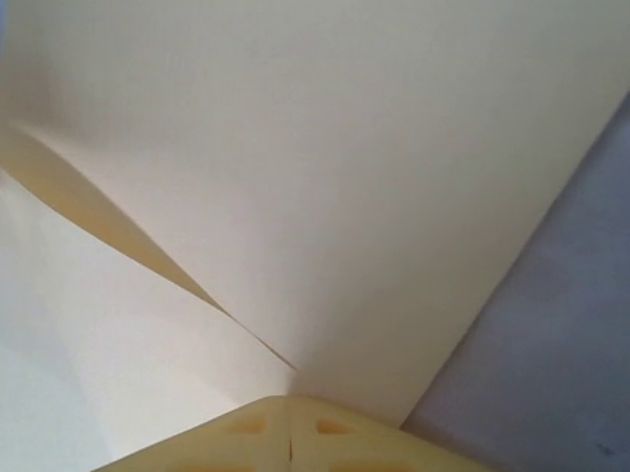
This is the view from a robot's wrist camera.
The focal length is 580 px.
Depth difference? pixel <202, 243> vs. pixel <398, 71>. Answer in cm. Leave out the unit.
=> 2.5
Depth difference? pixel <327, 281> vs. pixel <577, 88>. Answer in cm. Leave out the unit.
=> 2.3
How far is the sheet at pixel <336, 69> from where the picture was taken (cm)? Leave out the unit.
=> 7.1
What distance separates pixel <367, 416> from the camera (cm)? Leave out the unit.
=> 8.6
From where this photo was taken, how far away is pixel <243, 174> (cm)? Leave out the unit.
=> 8.3
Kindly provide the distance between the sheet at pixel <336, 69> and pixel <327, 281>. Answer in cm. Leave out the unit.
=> 2.9
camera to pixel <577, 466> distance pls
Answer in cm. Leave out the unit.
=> 7.2
